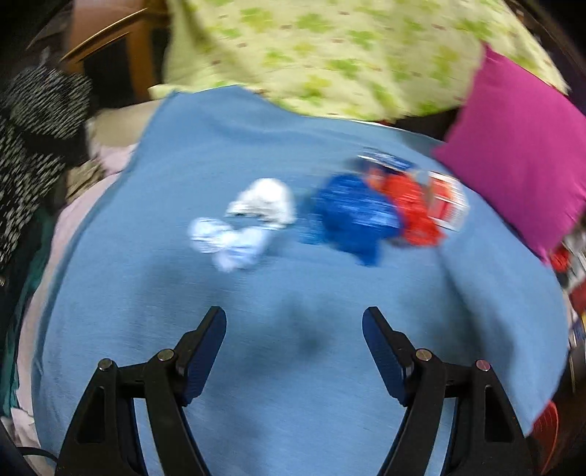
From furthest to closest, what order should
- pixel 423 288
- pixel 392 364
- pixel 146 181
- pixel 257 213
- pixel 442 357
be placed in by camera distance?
pixel 146 181
pixel 257 213
pixel 423 288
pixel 442 357
pixel 392 364

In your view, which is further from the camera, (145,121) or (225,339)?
(145,121)

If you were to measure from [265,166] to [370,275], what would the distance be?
23.3 cm

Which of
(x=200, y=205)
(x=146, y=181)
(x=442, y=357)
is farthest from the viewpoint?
(x=146, y=181)

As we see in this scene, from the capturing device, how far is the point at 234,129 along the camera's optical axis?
39.3 cm

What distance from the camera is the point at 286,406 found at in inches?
5.47

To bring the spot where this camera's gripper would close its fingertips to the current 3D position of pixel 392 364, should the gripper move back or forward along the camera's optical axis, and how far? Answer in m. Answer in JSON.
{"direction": "back", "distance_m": 0.057}

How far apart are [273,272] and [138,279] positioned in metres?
0.146

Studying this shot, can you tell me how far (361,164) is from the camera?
313 mm

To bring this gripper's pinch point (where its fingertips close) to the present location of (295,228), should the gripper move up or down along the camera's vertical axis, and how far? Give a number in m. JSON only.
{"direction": "up", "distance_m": 0.060}

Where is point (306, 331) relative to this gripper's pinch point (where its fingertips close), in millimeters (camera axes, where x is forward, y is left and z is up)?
(49, -11, -33)

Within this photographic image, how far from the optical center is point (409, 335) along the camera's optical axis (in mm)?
175

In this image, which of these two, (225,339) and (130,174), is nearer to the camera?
(225,339)

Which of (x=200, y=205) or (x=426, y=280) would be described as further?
(x=200, y=205)

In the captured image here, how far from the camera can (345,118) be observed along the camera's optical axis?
0.601 meters

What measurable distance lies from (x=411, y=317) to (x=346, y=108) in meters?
0.685

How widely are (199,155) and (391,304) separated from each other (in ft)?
1.261

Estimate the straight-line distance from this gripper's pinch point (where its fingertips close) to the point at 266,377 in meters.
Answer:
0.069

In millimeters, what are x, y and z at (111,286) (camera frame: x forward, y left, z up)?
(186, 200, -39)

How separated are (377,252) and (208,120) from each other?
42.2 cm

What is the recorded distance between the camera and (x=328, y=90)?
583 millimetres

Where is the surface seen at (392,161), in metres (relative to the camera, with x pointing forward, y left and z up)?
(0.288, -0.147, 0.132)

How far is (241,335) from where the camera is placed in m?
0.174

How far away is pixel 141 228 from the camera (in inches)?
9.51

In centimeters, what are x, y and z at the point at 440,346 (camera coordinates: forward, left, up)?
(16.6, -14.0, -9.0)

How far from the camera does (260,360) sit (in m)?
0.162

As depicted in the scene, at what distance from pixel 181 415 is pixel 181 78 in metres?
0.991
